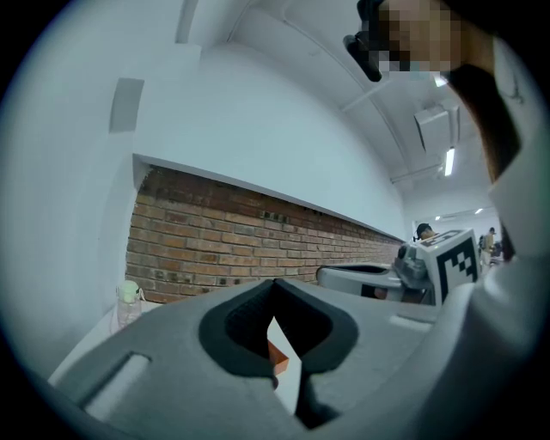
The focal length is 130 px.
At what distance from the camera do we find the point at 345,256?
1.223m

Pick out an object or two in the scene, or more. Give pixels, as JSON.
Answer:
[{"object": "orange box", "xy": [278, 353]}]

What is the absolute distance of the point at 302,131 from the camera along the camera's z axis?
0.906m

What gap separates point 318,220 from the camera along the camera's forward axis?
1063mm

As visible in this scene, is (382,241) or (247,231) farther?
(382,241)

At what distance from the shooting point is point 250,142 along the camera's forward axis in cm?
65.4

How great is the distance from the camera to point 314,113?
1.081 meters

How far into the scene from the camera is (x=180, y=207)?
56.9 centimetres

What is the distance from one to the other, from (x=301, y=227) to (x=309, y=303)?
0.903m

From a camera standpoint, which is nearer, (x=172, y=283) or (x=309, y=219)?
(x=172, y=283)

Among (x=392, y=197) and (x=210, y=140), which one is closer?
(x=210, y=140)

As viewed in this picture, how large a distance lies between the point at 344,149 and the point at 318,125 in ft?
1.409

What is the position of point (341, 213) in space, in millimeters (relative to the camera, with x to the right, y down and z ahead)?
(563, -38, 1019)

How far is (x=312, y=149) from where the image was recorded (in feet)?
3.058

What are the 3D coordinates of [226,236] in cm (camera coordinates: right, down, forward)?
(-26.1, 10.1, 67.5)

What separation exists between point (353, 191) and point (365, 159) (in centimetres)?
95.0

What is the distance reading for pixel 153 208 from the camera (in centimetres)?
49.8
